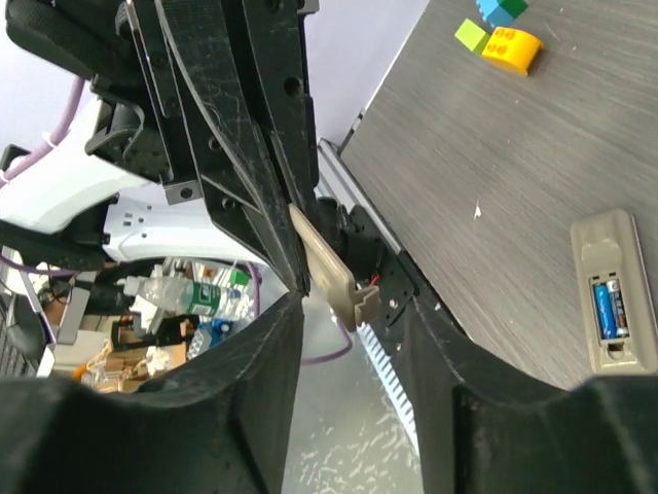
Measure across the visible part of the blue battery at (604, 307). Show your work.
Actual size ≈ 4.2 cm
Opposite edges: (600, 284), (610, 338)
Size in the image = √((610 − 600)² + (338 − 284)²) = 55 px
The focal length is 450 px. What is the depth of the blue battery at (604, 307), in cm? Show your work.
Distance from the camera = focal length × actual size / size in the image = 450 × 4.2 / 55 = 34.4 cm
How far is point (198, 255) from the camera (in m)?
0.511
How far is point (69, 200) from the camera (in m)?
0.390
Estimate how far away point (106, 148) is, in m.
0.306
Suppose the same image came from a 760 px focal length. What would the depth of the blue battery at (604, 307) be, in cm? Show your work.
Distance from the camera = focal length × actual size / size in the image = 760 × 4.2 / 55 = 58.0 cm
